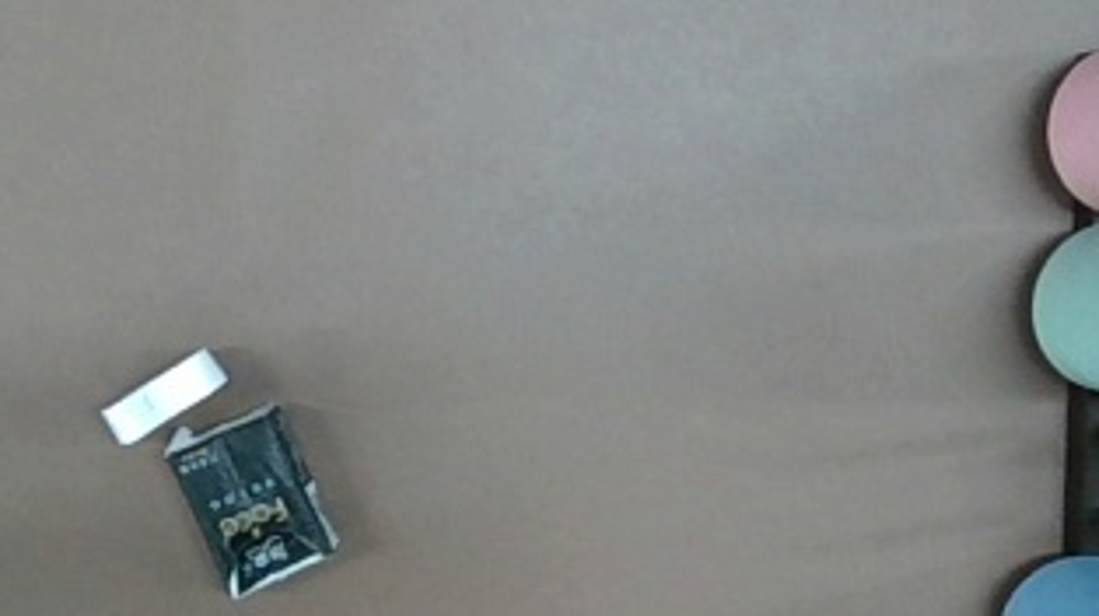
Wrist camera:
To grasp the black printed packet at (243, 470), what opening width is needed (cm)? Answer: Around 5.5 cm, I'd say.
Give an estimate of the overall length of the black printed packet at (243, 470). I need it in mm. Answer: Maybe 77 mm.
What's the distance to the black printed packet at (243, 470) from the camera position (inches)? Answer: 23.8 in.
